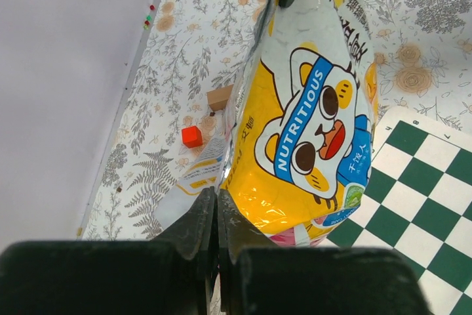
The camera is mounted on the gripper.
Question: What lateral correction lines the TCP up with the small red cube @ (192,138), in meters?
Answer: Left by 0.041 m.

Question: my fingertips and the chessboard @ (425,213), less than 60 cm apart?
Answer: Yes.

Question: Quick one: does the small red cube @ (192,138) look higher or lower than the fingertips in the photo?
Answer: Higher.

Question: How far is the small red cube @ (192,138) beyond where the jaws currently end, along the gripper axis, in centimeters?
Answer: 22.9 cm.

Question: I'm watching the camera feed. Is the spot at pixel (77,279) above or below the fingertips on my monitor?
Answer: Below.

